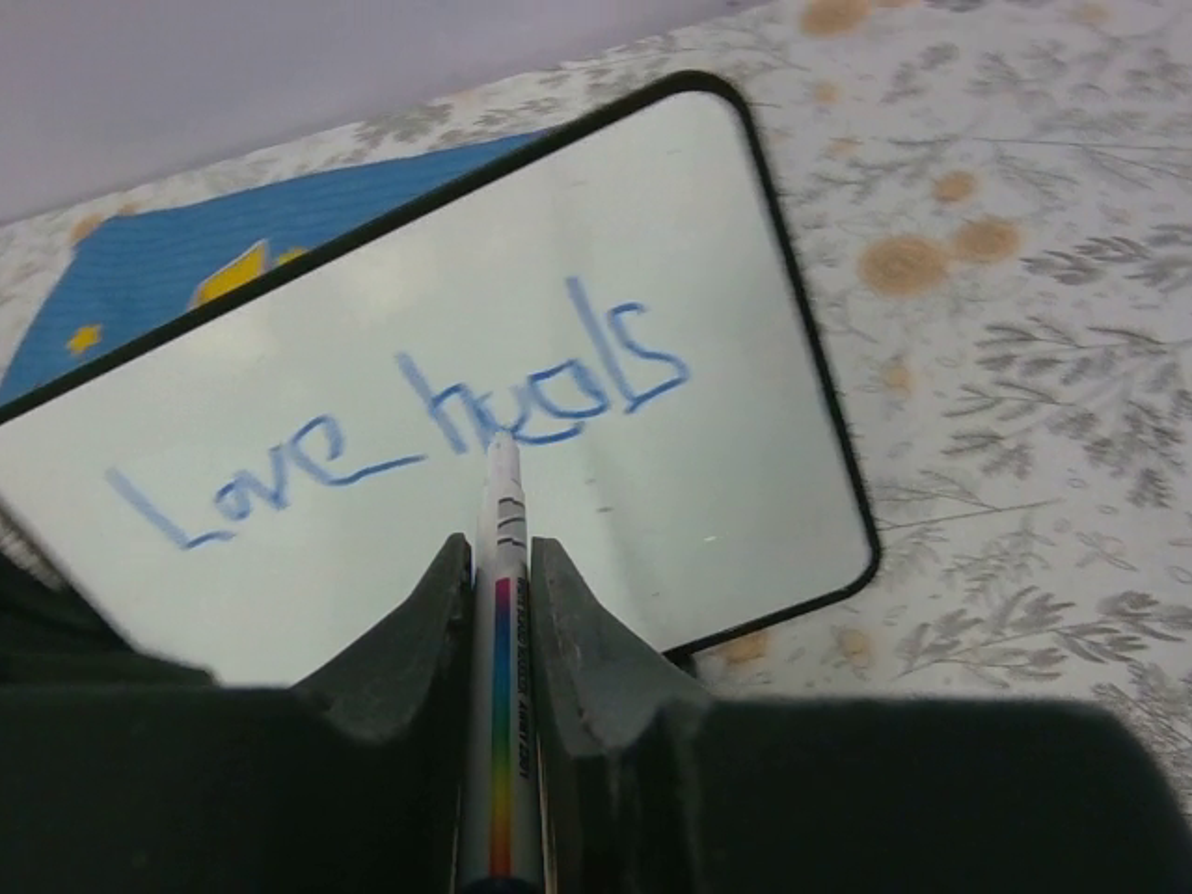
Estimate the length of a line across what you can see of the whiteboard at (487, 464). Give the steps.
Real size: about 28.9 cm
Opposite edges: (128, 638), (806, 312)
Size in pixels = sqrt((806 - 128)^2 + (638 - 312)^2) = 752 px
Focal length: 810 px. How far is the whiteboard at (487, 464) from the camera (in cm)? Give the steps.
Distance = focal length * real size / size in pixels = 810 * 28.9 / 752 = 31.1 cm
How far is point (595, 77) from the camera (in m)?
0.553
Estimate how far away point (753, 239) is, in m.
0.249
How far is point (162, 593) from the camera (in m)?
0.317
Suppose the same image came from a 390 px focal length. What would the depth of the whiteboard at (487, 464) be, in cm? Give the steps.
Distance = focal length * real size / size in pixels = 390 * 28.9 / 752 = 15.0 cm
